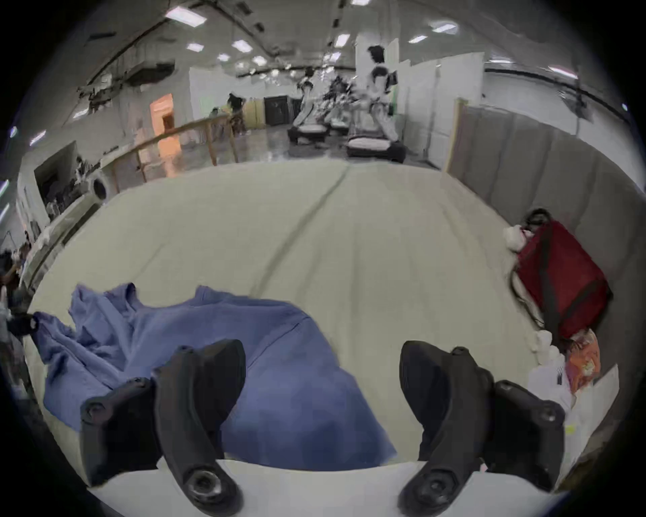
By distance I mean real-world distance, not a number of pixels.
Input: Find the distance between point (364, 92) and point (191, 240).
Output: 2.087 metres
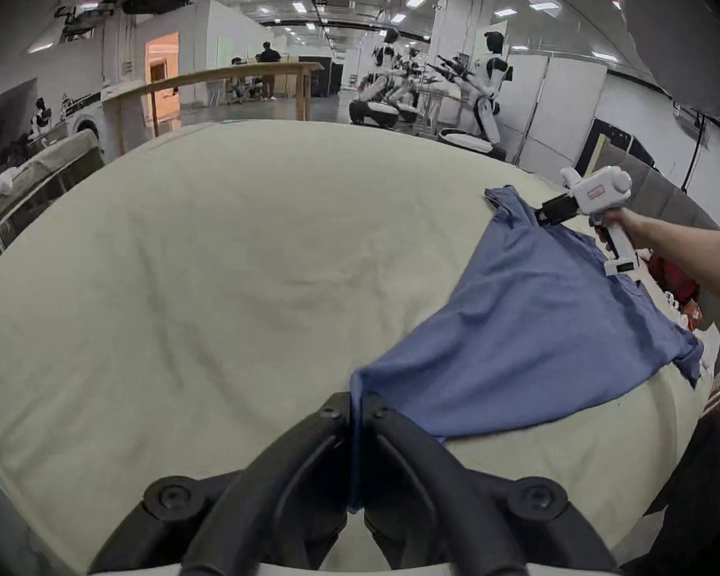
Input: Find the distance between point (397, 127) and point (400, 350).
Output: 4.114 metres
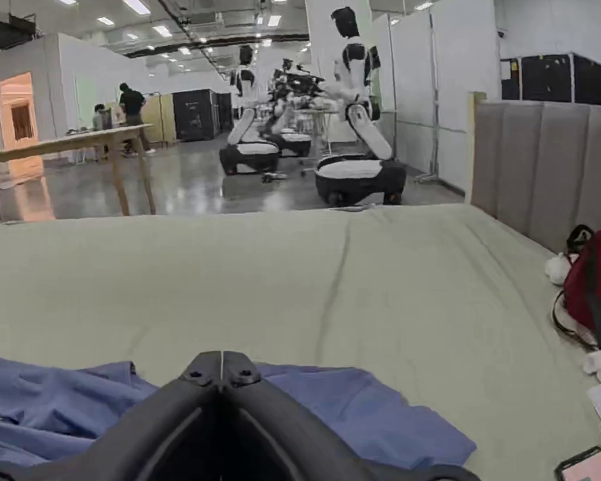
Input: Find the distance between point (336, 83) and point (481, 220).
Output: 1.654 metres
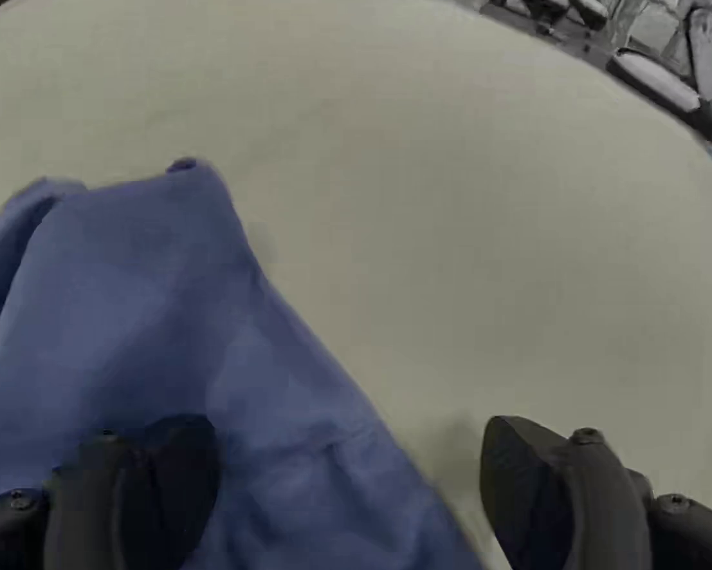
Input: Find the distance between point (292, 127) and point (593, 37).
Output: 4.033 metres
